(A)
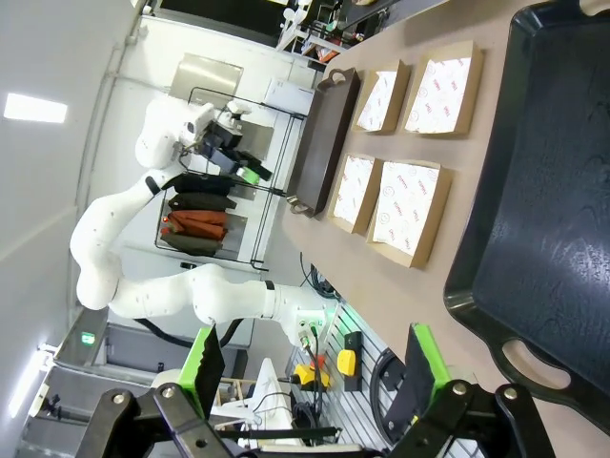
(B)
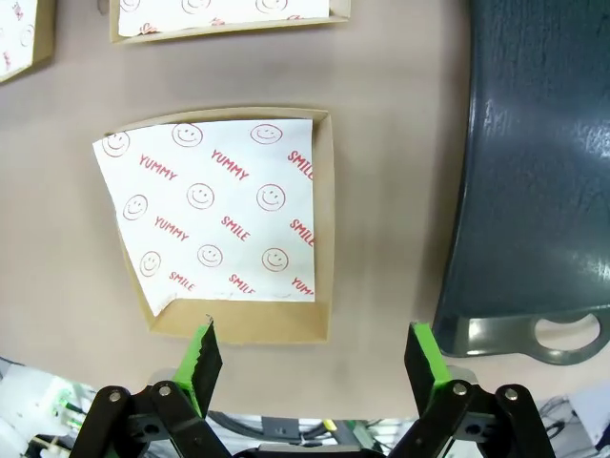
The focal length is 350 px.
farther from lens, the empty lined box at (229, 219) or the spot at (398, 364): The spot at (398, 364).
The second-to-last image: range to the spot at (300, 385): 0.90 m.
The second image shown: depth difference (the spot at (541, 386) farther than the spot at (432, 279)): 0.05 m.
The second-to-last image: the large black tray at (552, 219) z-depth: 0.27 m.
